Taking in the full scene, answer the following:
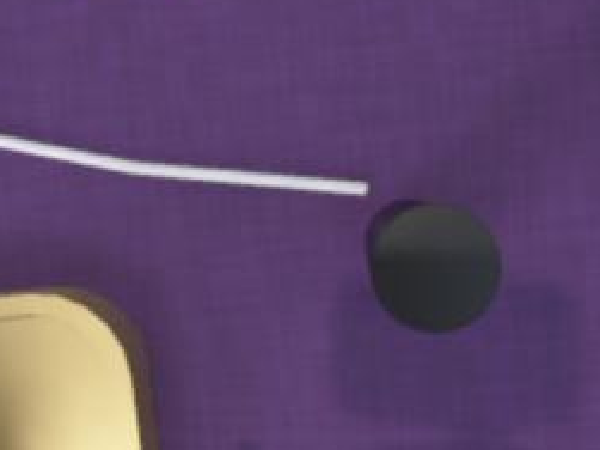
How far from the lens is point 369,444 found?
227 millimetres

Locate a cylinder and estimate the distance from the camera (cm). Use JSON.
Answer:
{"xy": [431, 264], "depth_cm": 14.7}

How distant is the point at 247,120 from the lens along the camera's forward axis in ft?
0.741

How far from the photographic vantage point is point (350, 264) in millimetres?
225

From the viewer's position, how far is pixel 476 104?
0.221 metres

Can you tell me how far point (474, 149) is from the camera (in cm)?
22.2
